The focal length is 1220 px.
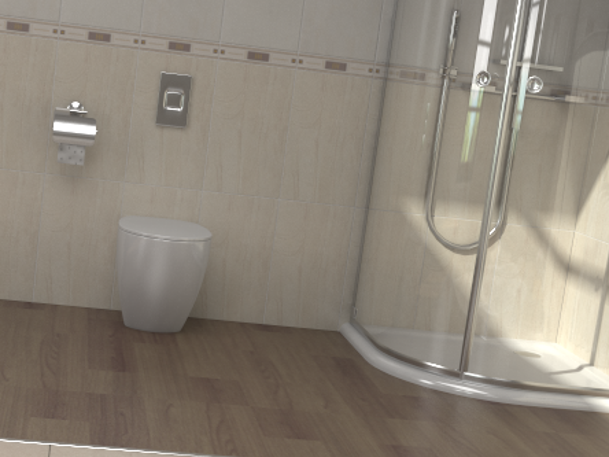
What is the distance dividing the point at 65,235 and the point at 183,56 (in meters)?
0.82

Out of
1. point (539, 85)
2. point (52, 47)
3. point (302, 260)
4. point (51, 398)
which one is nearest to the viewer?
point (51, 398)

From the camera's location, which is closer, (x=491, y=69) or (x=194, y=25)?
(x=491, y=69)

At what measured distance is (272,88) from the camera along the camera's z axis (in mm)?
4687

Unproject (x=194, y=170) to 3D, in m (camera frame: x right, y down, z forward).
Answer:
(-0.43, -0.22, 4.68)

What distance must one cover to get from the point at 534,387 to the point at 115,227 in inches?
66.0

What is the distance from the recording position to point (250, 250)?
15.6ft

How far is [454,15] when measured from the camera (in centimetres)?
413

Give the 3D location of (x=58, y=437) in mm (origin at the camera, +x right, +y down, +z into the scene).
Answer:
(-631, 534, 3069)

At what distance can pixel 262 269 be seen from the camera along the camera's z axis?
15.7 ft

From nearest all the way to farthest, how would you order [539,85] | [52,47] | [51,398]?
[51,398] < [539,85] < [52,47]

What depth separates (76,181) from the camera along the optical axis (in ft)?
15.1

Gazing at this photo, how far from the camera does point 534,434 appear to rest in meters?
3.74

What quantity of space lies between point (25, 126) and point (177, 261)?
0.85 m

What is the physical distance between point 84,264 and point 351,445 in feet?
5.53

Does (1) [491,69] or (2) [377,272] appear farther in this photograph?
(2) [377,272]

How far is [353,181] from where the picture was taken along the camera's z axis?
15.7ft

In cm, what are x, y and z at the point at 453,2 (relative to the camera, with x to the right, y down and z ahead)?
(49, -75, 413)

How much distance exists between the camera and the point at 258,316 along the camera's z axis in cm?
480

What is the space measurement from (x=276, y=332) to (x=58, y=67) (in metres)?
1.30

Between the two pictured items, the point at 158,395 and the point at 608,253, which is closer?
the point at 158,395

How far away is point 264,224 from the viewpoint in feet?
15.6

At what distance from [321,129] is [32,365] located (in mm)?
1589
